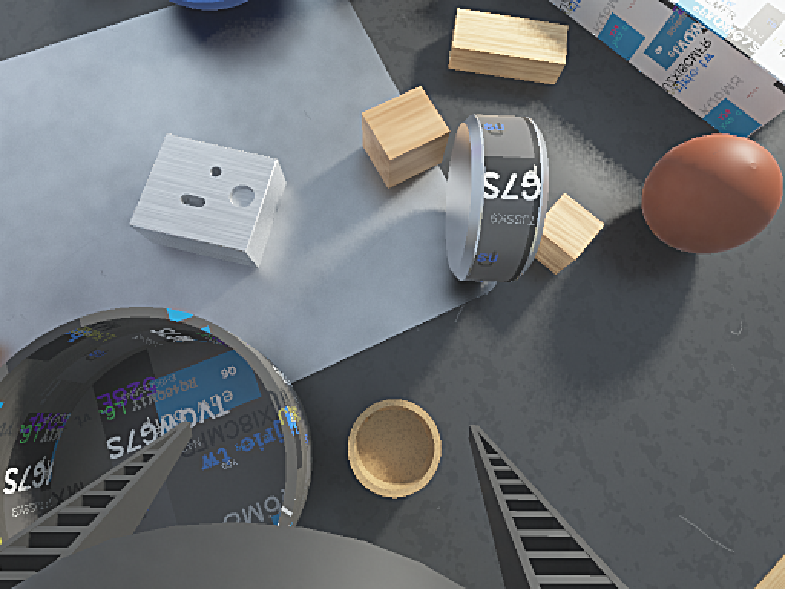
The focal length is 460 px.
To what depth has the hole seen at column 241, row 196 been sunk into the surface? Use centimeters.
about 0.5 centimetres
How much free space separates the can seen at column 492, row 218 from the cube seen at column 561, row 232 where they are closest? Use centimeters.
about 1.2 centimetres
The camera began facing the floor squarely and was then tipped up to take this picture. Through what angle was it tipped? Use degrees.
about 15°
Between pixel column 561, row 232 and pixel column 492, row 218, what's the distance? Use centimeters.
about 7.5 centimetres
